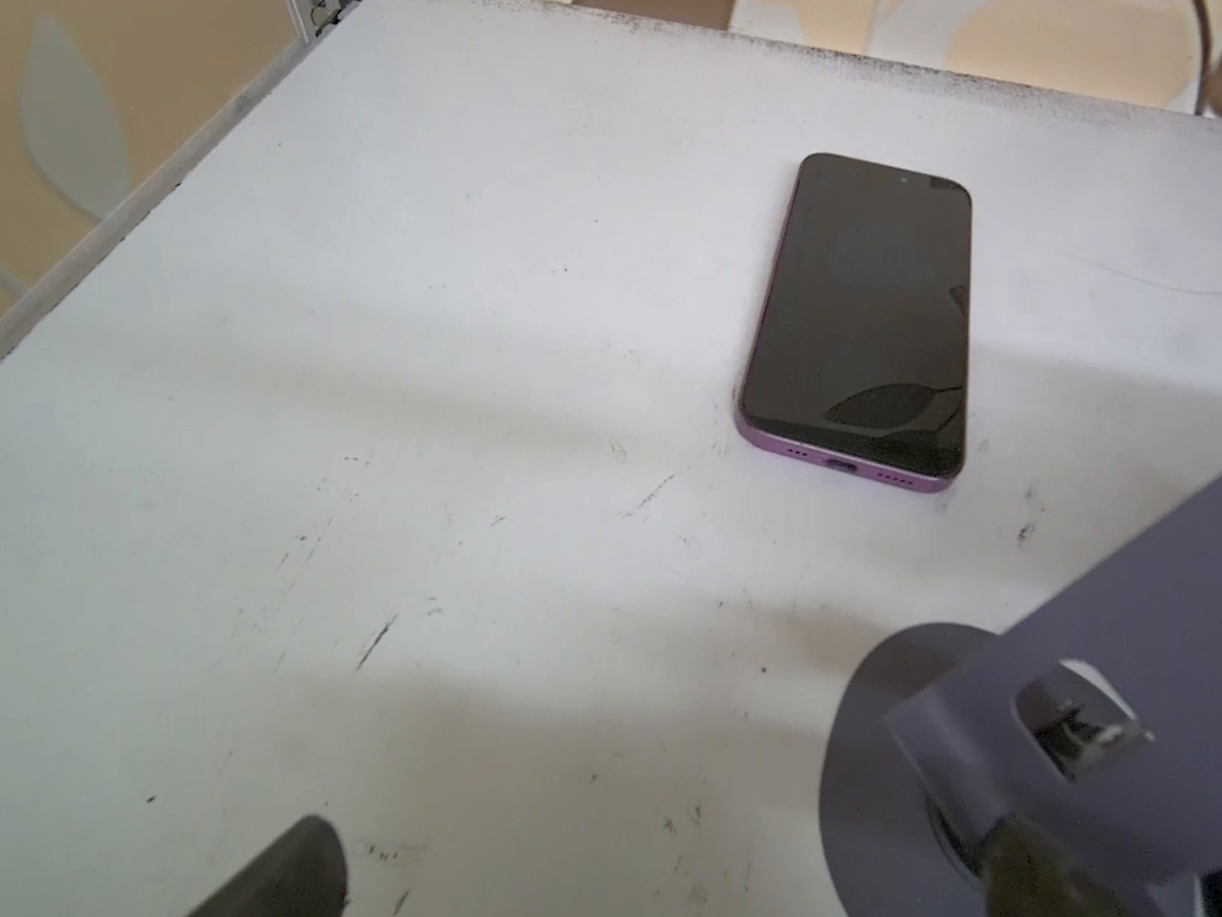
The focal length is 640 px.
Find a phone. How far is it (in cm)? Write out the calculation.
Location: (852, 388)
Endpoints: (767, 294), (968, 343)
Span in pixels = sqrt((968 - 767)**2 + (343 - 294)**2) = 207 px
Real span ~ 7.0 cm
Depth = focal length * real span / span in pixels = 640 * 7.0 / 207 = 21.6 cm
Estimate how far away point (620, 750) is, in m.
0.150
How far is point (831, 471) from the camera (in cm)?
19.7
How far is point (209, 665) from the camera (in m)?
0.154
